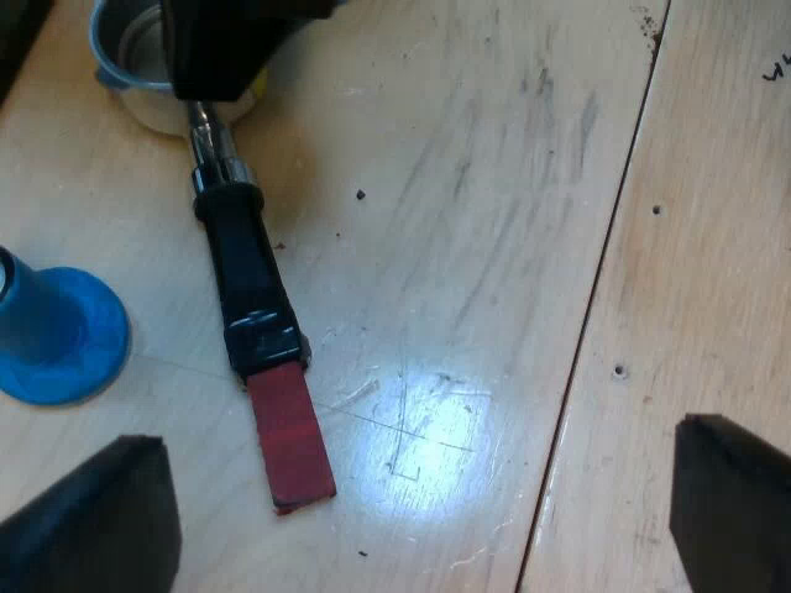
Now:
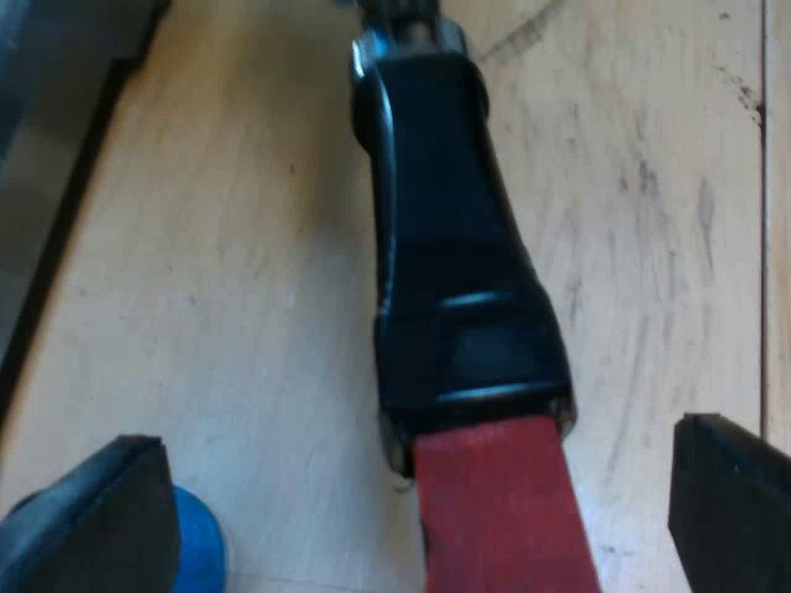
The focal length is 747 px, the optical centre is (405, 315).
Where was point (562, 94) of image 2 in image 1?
out of view
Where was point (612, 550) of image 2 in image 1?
[448, 378]
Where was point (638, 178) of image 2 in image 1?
[537, 83]
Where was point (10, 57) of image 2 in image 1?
out of view
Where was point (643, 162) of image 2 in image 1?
[544, 69]
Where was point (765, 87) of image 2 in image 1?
[666, 20]
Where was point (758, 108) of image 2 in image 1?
[655, 37]
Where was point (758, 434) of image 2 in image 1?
[585, 307]
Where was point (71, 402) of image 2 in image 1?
[12, 197]
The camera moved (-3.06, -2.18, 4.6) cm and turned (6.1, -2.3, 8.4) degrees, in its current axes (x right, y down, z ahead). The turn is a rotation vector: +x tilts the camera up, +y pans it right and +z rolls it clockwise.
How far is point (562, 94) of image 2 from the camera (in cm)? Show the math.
Same point in image 1: out of view, so can't triangulate
Estimated depth ≈ 29.8 cm
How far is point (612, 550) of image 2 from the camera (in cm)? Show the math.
Same point in image 1: (448, 378)
Lens distortion: small
Without the rotation = (448, 378) rotated by (-6.1, 2.3, -8.4) degrees = (494, 450)
Parallax in x = 494 − 612 = -118 px
Pixels from centre = 494 − 405 = 89 px
Depth = (focal length × move right − pixels from centre × move ahead) / parallax = (747 × (-3.06) − 89 × 4.6) / (-118) = (-2285.82 − 409.4) / (-118) = -2695.22 / (-118) = 22.8 cm
